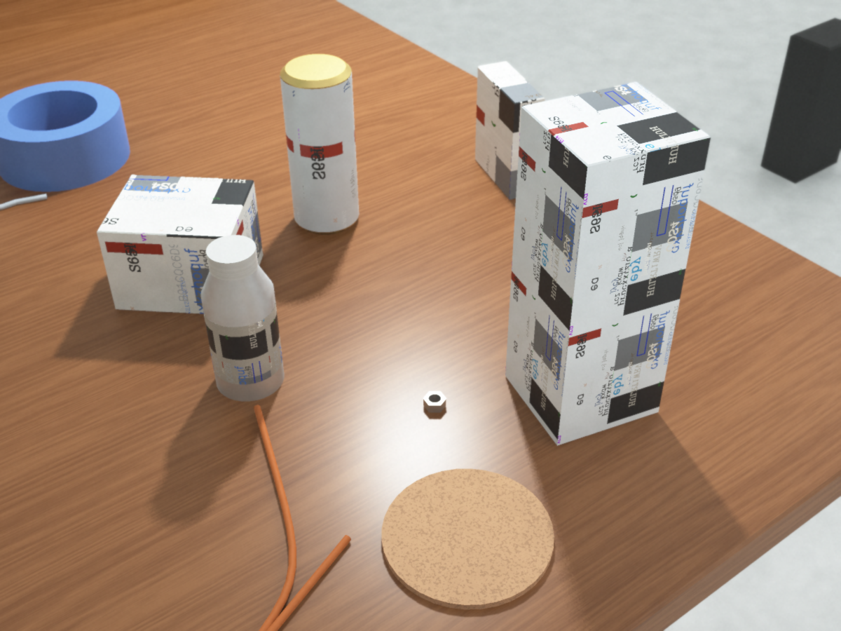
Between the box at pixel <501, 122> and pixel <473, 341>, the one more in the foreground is pixel <473, 341>.
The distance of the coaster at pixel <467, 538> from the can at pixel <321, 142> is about 335 millimetres.
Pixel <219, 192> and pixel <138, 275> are 83 millimetres apart.
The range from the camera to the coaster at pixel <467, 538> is 574 millimetres.
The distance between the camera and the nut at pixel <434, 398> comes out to 666 millimetres.
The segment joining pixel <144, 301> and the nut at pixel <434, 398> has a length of 231 millimetres.
